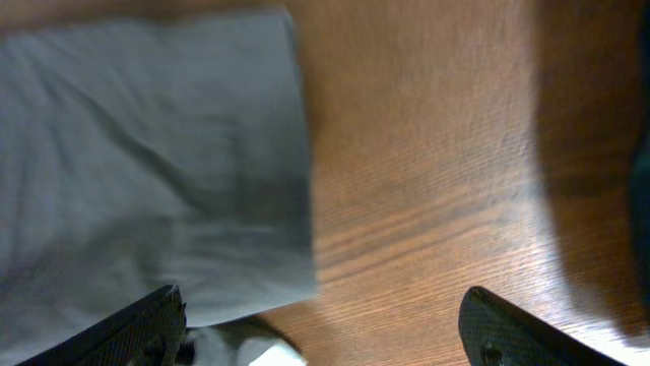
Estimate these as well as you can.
Question: What's the depth to point (534, 239)? No need to be exact.
Answer: about 17 cm

Question: Range to point (254, 43)? No need to be exact.
Answer: about 18 cm

Question: Point (512, 157) or point (158, 74): which one is farther away from the camera?
Answer: point (158, 74)

Question: Which one is closer up, point (138, 317) or point (568, 175)?
Answer: point (138, 317)

Question: Please report the distance between the lens and point (382, 117). No need to be exact.
Answer: about 18 cm

